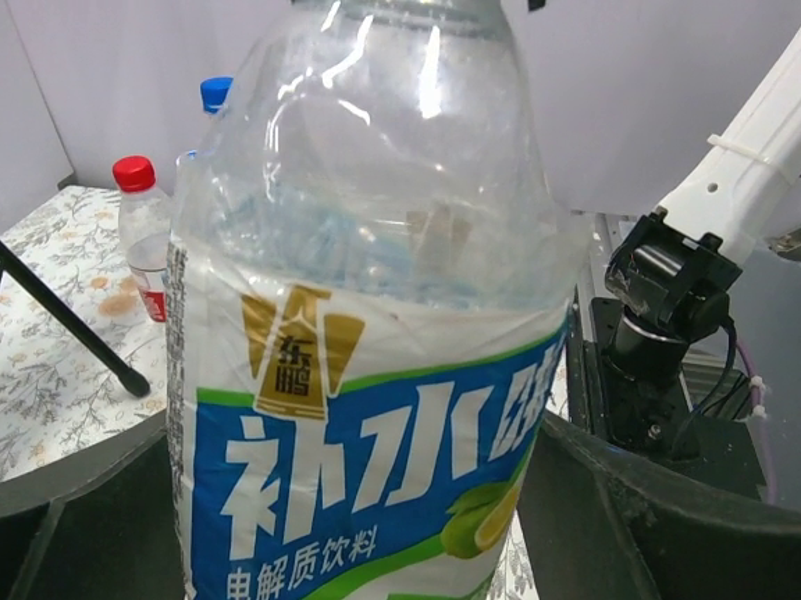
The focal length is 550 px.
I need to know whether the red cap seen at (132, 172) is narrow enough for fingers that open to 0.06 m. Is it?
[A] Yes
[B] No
[A] Yes
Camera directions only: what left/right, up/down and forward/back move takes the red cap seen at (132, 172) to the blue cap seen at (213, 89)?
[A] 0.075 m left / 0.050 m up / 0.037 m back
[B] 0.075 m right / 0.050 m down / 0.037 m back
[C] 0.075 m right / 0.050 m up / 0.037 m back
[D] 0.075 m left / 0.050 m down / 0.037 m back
[C] 0.075 m right / 0.050 m up / 0.037 m back
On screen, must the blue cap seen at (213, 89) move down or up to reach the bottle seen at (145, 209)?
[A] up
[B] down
[B] down
